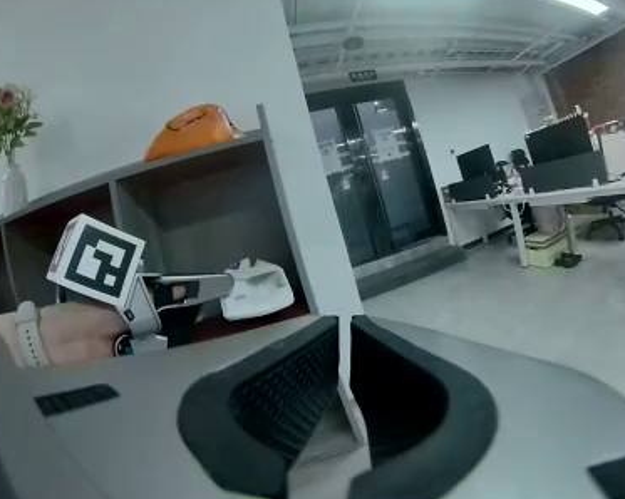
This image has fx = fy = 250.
- distant one of point (314, 72), point (535, 253): Point (314, 72).
- measured depth of point (475, 245): 321 centimetres.
- point (237, 46) vs point (394, 290) closest: Point (237, 46).
- point (439, 119) depth from viewpoint: 305 centimetres.
- point (458, 7) depth (from camera): 159 centimetres.
- point (314, 72) / point (394, 290) distance: 281 centimetres.
